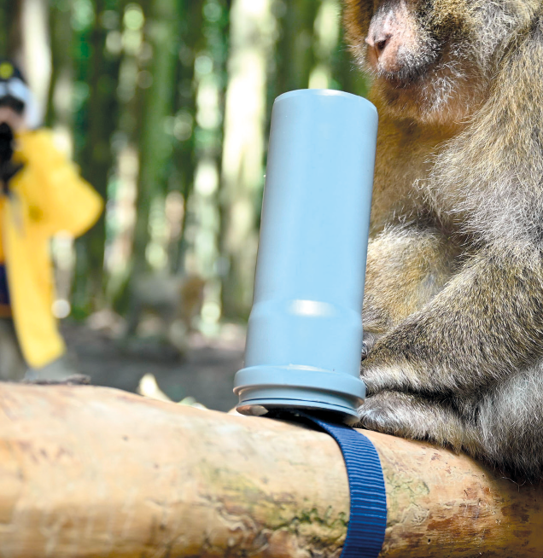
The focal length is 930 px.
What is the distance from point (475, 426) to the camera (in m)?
2.25

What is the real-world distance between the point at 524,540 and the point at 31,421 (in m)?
1.30

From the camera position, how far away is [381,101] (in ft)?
8.86

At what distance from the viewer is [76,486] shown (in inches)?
56.5

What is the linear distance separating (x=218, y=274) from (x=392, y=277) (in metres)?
16.3

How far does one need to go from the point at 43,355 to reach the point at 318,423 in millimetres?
3717

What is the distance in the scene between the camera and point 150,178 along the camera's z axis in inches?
402

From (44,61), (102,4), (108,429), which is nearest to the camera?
(108,429)

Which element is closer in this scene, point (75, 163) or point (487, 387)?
point (487, 387)

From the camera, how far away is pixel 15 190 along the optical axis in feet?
17.9

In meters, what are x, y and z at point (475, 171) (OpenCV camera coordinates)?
(0.53, -0.28, 2.39)

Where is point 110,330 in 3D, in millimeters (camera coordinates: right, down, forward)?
(-1795, 572, 10438)

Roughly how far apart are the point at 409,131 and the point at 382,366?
2.59 ft

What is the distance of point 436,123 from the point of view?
101 inches

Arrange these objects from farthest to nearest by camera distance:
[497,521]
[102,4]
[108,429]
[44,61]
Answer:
[102,4] > [44,61] > [497,521] > [108,429]

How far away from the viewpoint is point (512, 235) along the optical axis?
7.50ft

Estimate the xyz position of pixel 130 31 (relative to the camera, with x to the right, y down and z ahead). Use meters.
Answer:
(-2.48, -4.35, 16.10)

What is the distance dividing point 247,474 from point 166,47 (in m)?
9.37

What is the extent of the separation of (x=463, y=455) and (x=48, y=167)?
384cm

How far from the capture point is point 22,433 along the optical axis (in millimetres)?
1423

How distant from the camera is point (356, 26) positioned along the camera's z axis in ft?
9.02

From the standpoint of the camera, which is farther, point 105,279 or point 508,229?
point 105,279

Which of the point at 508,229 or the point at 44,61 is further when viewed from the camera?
the point at 44,61
